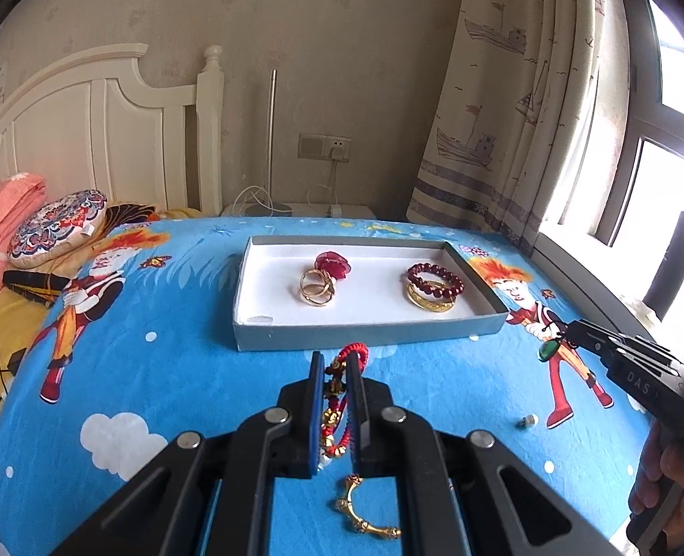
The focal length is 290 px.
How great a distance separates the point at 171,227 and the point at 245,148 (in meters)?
0.561

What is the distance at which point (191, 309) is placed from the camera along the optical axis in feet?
0.902

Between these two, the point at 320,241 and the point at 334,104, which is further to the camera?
the point at 334,104

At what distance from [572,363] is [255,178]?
38.92 inches

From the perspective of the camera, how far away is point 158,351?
22.3 cm

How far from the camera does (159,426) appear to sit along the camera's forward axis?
6.48 inches

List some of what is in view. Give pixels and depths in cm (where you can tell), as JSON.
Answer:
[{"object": "tray", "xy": [369, 331], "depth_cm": 25.2}, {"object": "red cord bracelet", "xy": [363, 352]}, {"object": "black-corded pendant", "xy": [548, 352]}]

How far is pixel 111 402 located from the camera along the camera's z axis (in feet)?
0.544

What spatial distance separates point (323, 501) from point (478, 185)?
0.780 m

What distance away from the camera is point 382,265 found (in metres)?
0.394

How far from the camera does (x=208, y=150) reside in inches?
30.19

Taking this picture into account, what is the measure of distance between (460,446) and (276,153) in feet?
3.207

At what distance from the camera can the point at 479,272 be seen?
0.419 metres

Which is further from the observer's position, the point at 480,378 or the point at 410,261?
the point at 410,261

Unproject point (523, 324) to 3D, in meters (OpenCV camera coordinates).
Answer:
(0.245, 0.060, 0.326)

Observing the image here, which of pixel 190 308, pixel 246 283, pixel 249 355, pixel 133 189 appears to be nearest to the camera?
pixel 249 355

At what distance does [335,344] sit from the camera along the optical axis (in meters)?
0.255

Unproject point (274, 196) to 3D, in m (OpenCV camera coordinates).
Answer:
(-0.238, -0.290, 0.963)
